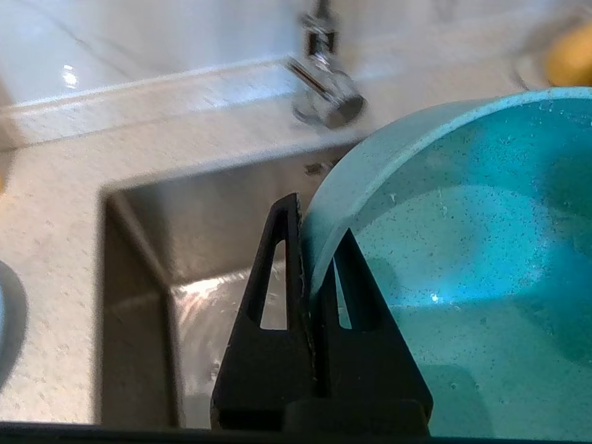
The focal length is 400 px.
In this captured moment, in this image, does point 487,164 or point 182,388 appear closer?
point 487,164

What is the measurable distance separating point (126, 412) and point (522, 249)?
0.318 metres

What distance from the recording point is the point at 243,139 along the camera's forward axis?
18.07 inches

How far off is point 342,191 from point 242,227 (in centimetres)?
42.4

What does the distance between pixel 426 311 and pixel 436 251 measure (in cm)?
2.4

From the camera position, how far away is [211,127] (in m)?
0.471

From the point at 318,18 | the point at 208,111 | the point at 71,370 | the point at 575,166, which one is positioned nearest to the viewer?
the point at 575,166

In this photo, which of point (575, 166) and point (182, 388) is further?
point (182, 388)

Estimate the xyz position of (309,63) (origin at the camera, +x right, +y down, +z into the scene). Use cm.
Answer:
(1.3, -16.1, 41.0)

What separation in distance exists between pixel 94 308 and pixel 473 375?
29.3 centimetres

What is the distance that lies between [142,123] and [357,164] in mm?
436

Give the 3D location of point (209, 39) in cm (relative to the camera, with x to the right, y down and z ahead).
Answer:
(-9.5, -20.1, 43.6)

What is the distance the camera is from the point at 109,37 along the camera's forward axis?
15.92 inches

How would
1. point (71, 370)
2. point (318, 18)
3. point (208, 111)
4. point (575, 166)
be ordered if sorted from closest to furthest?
point (575, 166)
point (71, 370)
point (318, 18)
point (208, 111)

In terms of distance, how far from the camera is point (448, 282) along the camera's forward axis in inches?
6.37

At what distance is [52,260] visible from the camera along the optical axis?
35.1 centimetres

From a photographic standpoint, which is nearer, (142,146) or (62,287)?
(62,287)

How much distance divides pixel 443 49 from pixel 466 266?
445mm

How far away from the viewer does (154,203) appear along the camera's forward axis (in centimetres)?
44.6

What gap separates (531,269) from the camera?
156 mm

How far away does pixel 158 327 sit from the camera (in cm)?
48.4

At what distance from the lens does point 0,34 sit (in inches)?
14.70

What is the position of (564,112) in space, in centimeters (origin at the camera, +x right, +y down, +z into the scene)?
(7.0, -2.8, 11.0)
